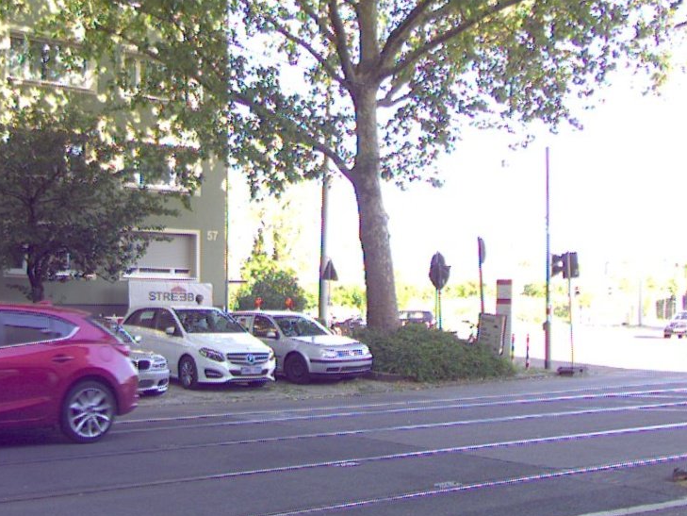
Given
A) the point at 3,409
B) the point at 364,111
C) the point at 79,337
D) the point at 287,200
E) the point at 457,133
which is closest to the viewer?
the point at 3,409

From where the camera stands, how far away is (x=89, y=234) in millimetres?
24551

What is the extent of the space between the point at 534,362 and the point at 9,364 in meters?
17.2

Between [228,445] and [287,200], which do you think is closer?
[228,445]

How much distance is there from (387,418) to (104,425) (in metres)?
3.56

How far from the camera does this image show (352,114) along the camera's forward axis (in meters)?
23.7

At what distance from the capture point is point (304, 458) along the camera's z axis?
27.8 feet

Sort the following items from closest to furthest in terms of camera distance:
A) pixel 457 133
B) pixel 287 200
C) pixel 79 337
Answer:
pixel 79 337
pixel 457 133
pixel 287 200

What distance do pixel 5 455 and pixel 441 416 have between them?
18.9 feet

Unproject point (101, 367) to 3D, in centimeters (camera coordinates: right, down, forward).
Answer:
(-259, 112, 962)

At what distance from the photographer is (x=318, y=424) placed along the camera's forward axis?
10888 millimetres

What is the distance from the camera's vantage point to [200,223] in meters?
32.1

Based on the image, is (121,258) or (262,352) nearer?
(262,352)

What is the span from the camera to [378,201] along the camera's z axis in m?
23.4

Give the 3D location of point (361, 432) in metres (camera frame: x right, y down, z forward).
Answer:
(0.18, 1.86, 10.45)

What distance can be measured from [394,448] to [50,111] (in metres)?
22.4

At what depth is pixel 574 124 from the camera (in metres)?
24.7

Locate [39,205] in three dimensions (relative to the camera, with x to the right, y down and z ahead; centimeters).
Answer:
(-792, -135, 2331)

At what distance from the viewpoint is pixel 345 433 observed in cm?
1022

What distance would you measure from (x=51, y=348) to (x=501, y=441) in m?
4.78

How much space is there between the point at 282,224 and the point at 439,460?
2223 inches

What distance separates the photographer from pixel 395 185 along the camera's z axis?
27392mm

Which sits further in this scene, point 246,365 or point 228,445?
point 246,365
